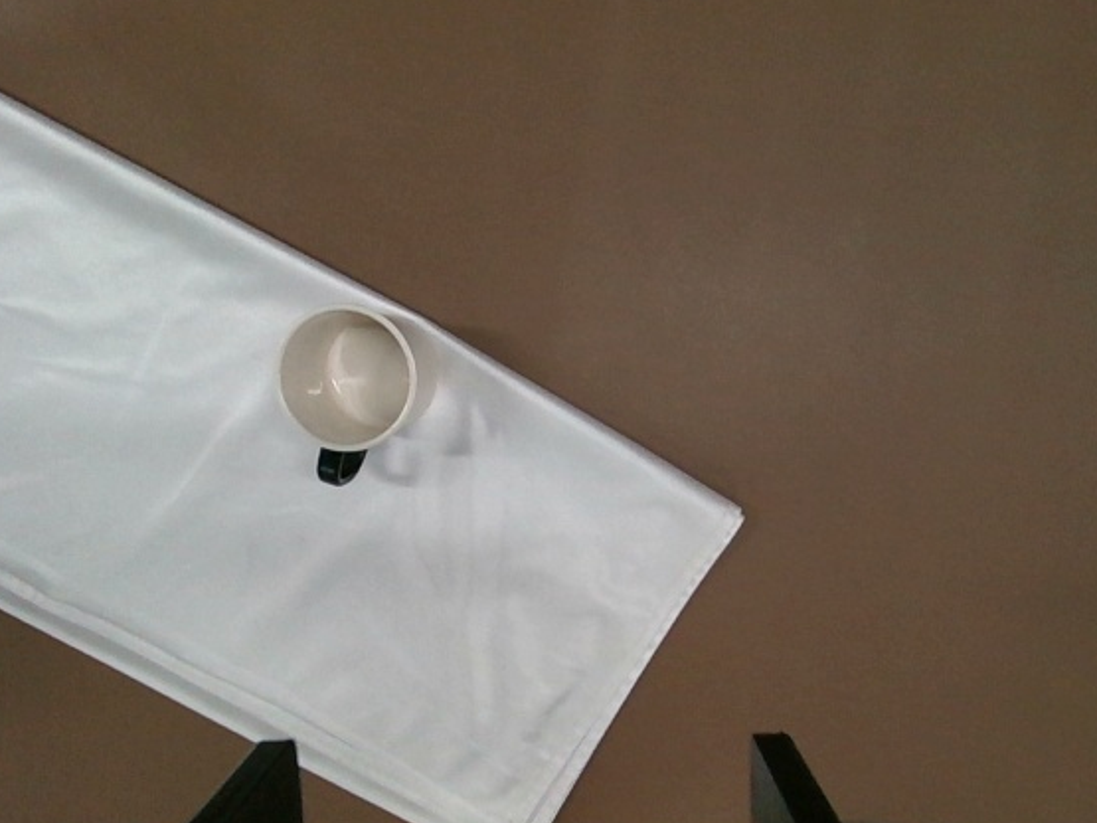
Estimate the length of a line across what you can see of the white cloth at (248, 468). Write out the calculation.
Actual size ≈ 35.8 cm
Edge pixels: (137, 678), (348, 281)
Size in the image = √((348 − 137)² + (678 − 281)²) = 450 px
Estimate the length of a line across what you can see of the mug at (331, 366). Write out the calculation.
Actual size ≈ 10.3 cm
Edge pixels: (295, 329), (394, 431)
Size in the image = √((394 − 295)² + (431 − 329)²) = 142 px
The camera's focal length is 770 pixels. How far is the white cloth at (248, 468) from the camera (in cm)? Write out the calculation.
Depth = focal length × actual size / size in the image = 770 × 35.8 / 450 = 61.3 cm
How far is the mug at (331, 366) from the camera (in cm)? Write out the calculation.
Depth = focal length × actual size / size in the image = 770 × 10.3 / 142 = 55.9 cm
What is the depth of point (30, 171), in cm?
55.7
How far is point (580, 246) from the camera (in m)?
0.560
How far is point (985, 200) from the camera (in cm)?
54.8
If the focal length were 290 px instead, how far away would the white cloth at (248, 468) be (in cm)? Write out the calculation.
Depth = focal length × actual size / size in the image = 290 × 35.8 / 450 = 23.1 cm
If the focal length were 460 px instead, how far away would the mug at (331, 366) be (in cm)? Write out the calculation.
Depth = focal length × actual size / size in the image = 460 × 10.3 / 142 = 33.4 cm
